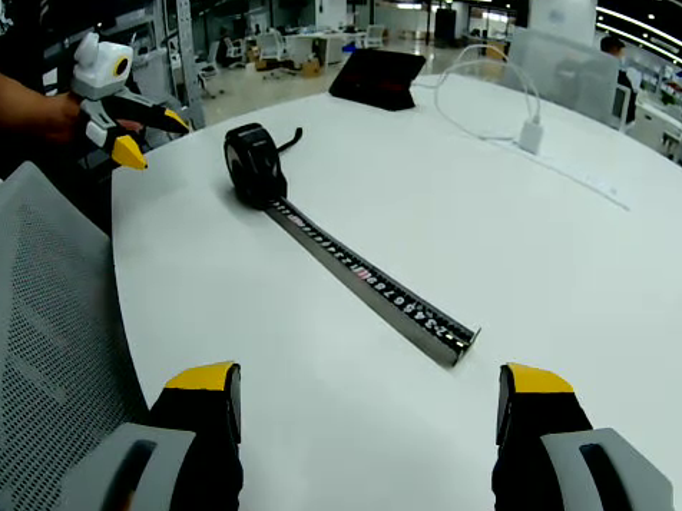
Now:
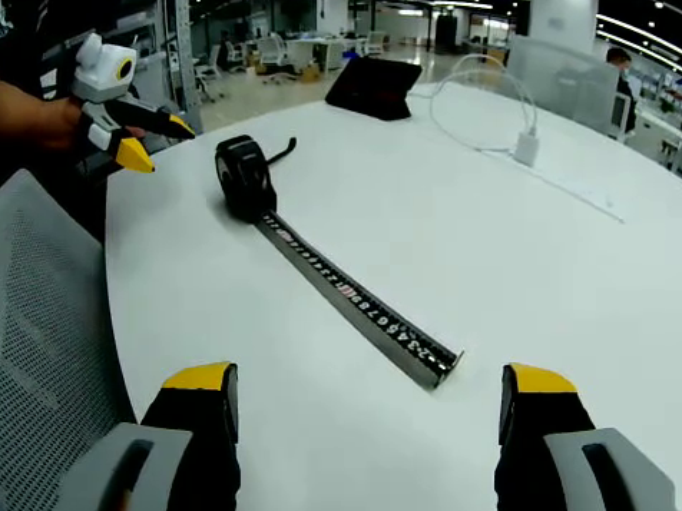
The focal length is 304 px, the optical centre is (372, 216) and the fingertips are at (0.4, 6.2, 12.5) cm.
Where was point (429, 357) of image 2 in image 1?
[446, 335]
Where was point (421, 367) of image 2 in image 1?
[440, 344]
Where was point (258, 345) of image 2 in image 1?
[271, 330]
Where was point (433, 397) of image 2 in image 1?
[451, 375]
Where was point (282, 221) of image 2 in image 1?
[293, 206]
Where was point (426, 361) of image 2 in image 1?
[443, 339]
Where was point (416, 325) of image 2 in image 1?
[432, 304]
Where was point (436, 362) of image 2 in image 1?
[454, 340]
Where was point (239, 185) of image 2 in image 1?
[249, 172]
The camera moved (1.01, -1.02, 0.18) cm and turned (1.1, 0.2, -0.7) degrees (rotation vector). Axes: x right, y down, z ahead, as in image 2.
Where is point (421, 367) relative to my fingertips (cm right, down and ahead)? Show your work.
Same point in image 1: (440, 344)
Lens distortion: significant, but it mostly cancels in the depth
With the camera's turn undone = (440, 344) rotated by (-1.1, -0.2, 0.7) degrees = (438, 352)
Parallax in x = 438 − 421 = 17 px
Pixels from centre = 438 − 372 = 66 px
Depth = (focal length × move right − pixels from centre × move ahead) ÷ parallax = (304 × 1.01 − 66 × 0.18) ÷ 17 = (307.04 − 11.88) ÷ 17 = 295.16 ÷ 17 = 17.4 cm
Right of the camera ≈ 3.1 cm
Down from the camera ≈ 9.5 cm
Offset = (right, down, depth) − fingertips = (3.1, 9.5, 17.4) − (0.4, 6.2, 12.5) = (2.7, 3.3, 4.9) cm
Between the fingers? no
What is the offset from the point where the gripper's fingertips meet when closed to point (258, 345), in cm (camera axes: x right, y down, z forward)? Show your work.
Same point in image 1: (271, 330)
Lens distortion: too large to triangulate
Depth ≈ 19.9 cm
Right of the camera ≈ -8.4 cm
Down from the camera ≈ 9.5 cm
Offset = (right, down, depth) − fingertips = (-8.4, 9.5, 19.9) − (0.4, 6.2, 12.5) = (-8.8, 3.3, 7.4) cm
Between the fingers? no
